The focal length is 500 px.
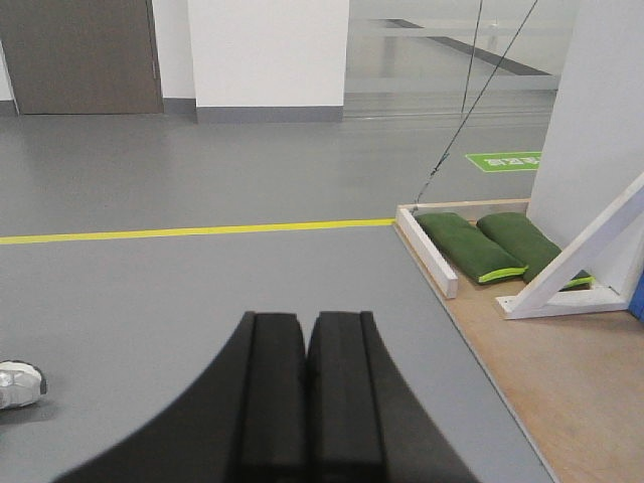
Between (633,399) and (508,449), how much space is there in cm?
37.1

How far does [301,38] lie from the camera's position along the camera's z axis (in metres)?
3.055

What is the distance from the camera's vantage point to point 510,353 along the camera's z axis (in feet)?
4.471

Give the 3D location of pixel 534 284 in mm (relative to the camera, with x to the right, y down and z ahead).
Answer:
(657, 187, 1462)

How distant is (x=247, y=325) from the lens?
12.6 cm

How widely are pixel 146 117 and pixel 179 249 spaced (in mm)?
1778

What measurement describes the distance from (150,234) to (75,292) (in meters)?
0.397

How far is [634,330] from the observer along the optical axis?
57.12 inches

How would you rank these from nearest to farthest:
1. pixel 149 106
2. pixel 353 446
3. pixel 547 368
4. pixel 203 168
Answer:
pixel 353 446
pixel 547 368
pixel 203 168
pixel 149 106

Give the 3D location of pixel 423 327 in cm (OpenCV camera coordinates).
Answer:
(33.5, 31.9, 147.9)

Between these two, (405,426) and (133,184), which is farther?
(133,184)

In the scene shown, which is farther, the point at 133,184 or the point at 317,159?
the point at 317,159

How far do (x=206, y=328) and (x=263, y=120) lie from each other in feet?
6.716

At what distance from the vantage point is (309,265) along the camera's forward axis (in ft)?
5.799

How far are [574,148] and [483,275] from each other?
1.846 ft

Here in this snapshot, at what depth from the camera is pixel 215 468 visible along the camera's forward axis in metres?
0.077

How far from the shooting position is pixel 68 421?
1.174m

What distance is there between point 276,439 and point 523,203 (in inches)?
84.26

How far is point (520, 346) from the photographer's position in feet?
4.552

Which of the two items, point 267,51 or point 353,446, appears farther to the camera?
point 267,51

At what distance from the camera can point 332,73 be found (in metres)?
3.178

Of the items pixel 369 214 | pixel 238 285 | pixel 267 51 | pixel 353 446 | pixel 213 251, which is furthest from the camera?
pixel 267 51

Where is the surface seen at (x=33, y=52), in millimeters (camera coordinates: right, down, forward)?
(-1744, -1058, 3166)
